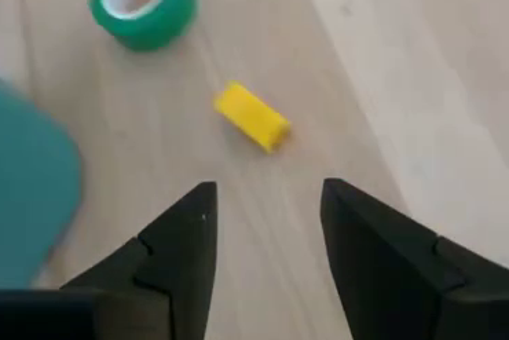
Is the small yellow block at a distance of less than 60 millimetres from the tips of the gripper fingers? True or false?
false
